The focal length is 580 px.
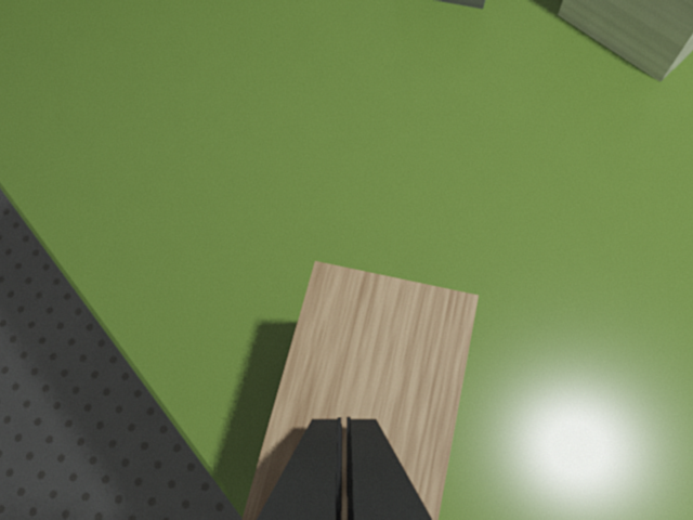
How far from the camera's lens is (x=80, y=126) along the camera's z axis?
0.881 ft

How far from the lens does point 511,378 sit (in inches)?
8.42

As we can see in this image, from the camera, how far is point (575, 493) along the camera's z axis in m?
0.20

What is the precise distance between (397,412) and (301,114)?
159 mm

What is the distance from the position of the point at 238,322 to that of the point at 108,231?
0.07 meters

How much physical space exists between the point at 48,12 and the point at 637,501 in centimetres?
34.0

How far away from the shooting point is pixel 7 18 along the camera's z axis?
296mm

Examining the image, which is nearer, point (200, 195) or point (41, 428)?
point (200, 195)

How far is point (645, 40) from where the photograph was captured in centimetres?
24.4

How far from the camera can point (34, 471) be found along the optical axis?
3.076ft

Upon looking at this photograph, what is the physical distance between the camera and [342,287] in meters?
0.16

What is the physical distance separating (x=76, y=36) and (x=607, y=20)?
0.25 meters

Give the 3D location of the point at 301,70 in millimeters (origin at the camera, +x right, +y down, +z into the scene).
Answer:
(-21, -88, 270)

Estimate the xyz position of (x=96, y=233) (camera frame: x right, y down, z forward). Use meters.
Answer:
(-0.107, -0.011, 0.248)

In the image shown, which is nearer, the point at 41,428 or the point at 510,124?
the point at 510,124

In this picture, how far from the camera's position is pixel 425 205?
0.24m
